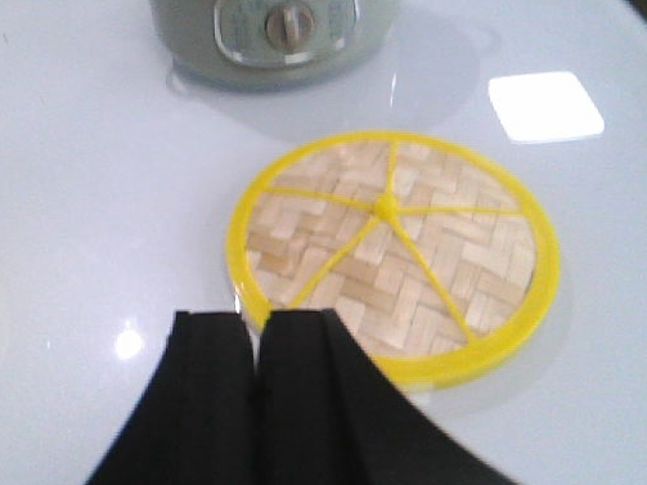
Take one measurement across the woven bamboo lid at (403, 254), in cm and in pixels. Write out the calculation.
Actual size ≈ 21.4 cm
Edges: (246, 193), (545, 310)
Size in pixels = sqrt((545 - 246)^2 + (310 - 193)^2) = 321 px
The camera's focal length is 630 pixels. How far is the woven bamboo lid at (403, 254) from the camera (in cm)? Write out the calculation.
Distance from the camera = focal length * actual size / size in pixels = 630 * 21.4 / 321 = 42.0 cm
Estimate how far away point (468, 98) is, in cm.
55.9
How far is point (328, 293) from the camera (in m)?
0.40
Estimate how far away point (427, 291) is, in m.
0.39
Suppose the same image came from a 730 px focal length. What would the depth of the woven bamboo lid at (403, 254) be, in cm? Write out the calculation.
Distance from the camera = focal length * actual size / size in pixels = 730 * 21.4 / 321 = 48.7 cm
